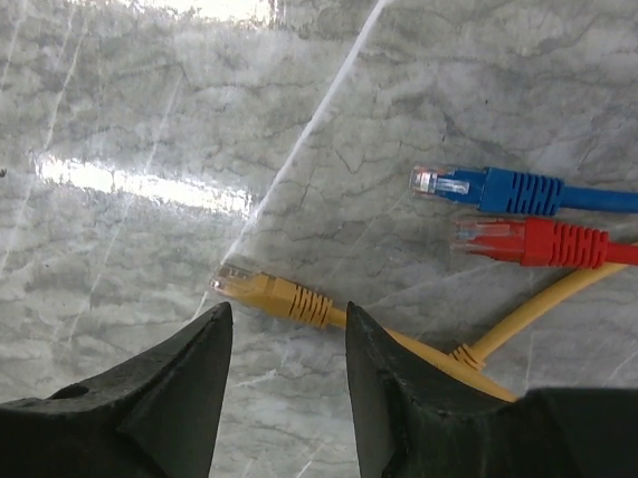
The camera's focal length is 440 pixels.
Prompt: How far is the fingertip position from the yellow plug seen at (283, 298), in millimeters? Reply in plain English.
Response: The distance separating the yellow plug seen at (283, 298) from the fingertips is 6 mm.

